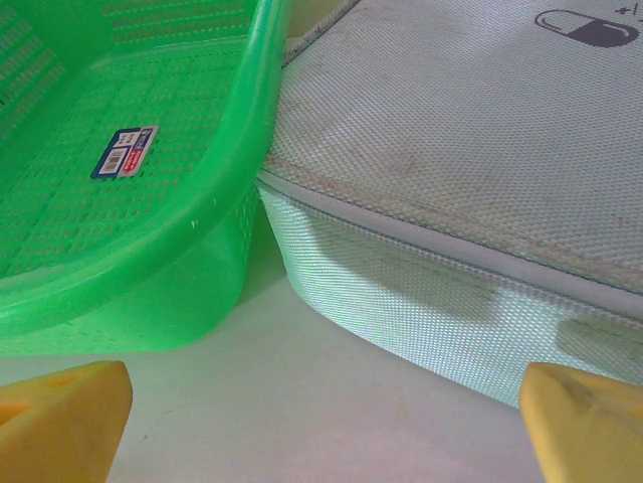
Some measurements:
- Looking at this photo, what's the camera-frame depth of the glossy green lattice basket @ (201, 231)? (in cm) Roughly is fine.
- Measured from the camera, the glossy green lattice basket @ (201, 231) is 10 cm away.
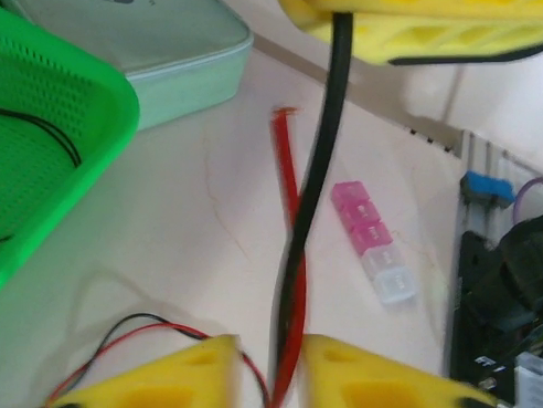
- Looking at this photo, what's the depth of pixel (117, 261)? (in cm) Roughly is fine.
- Measured from the camera, pixel (117, 261) is 39 cm away.
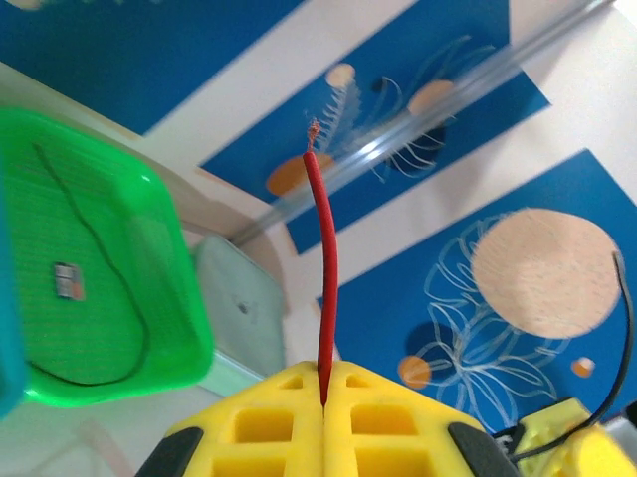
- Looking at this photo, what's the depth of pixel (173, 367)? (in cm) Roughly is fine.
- Measured from the camera, pixel (173, 367) is 53 cm away.
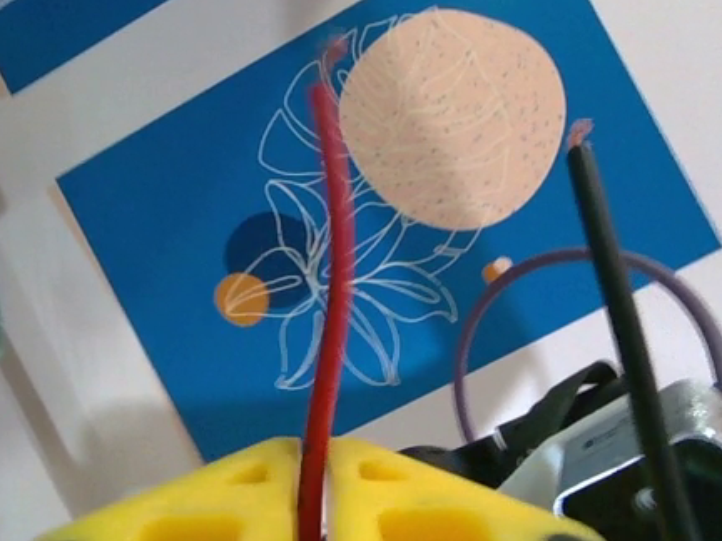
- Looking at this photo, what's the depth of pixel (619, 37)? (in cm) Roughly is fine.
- Measured from the camera, pixel (619, 37) is 69 cm away.
